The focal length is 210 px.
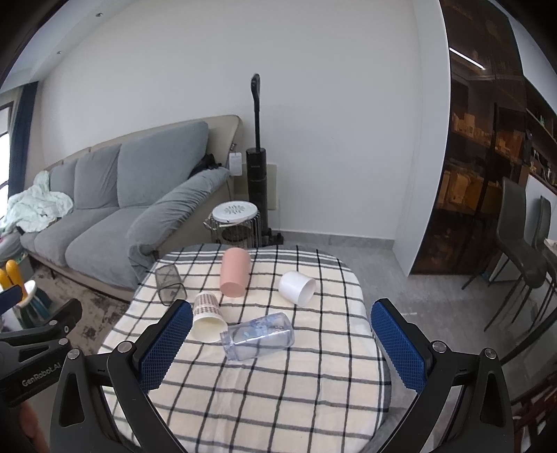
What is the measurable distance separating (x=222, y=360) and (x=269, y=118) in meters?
1.32

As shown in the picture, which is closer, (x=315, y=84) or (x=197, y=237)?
(x=197, y=237)

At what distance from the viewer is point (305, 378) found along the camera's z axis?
1.062ft

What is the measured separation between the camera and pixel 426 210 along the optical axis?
109.2cm

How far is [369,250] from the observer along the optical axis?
5.123 feet

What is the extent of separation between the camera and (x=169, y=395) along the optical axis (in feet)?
0.88

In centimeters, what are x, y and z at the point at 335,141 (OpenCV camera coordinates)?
(35.0, -62.5, 124.7)

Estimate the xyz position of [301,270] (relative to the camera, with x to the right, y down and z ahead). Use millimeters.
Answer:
(59, 86, 589)

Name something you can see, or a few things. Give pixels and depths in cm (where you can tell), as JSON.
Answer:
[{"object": "pink cup", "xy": [235, 273], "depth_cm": 48.7}, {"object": "white lid", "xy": [235, 220], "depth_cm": 77.7}, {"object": "smoky square glass", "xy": [170, 283]}, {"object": "white cup", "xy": [297, 288], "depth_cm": 44.9}, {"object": "upright vacuum", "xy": [257, 167], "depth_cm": 112.9}, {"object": "grey sofa", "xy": [104, 216], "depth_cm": 114.1}]

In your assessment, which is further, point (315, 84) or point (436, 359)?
point (315, 84)

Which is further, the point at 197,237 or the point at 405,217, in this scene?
the point at 405,217

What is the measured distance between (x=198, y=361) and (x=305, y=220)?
133.1cm

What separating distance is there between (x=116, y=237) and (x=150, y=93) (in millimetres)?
1161

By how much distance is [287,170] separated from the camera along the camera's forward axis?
1391 millimetres

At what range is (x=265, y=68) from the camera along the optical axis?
1.03 m

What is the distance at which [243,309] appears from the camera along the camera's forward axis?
46.9cm

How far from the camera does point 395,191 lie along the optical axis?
135.1 cm

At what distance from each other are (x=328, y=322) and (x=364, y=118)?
1.25m
